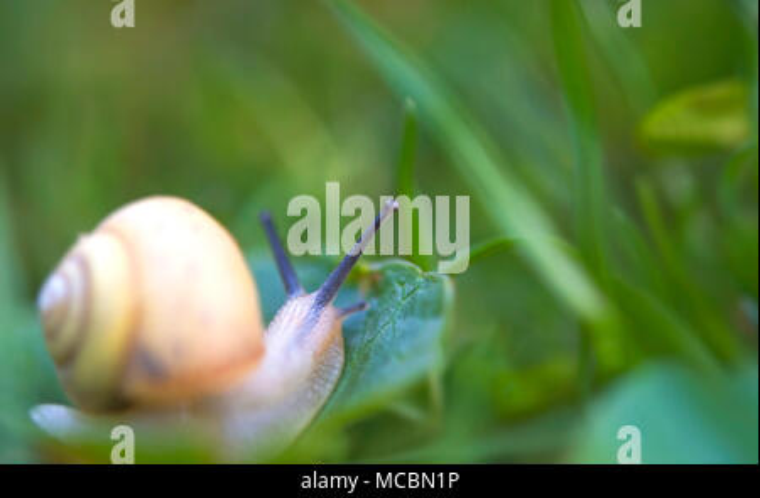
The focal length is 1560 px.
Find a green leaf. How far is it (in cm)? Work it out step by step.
Pixel: (363, 377)
Opposite edges: (59, 451), (451, 292)
Size in pixels = sqrt((451 - 59)^2 + (451 - 292)^2) = 423 px
Actual size: about 3.4 cm
Distance = focal length * actual size / size in pixels = 1560 * 3.4 / 423 = 12.5 cm
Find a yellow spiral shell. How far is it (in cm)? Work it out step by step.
Pixel: (151, 309)
Opposite edges: (53, 355), (247, 265)
Size in pixels = sqrt((247 - 53)^2 + (355 - 265)^2) = 214 px
Actual size: about 1.7 cm
Distance = focal length * actual size / size in pixels = 1560 * 1.7 / 214 = 12.4 cm
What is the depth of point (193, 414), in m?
0.13
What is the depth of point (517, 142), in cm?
17.0
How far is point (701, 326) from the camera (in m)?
0.14
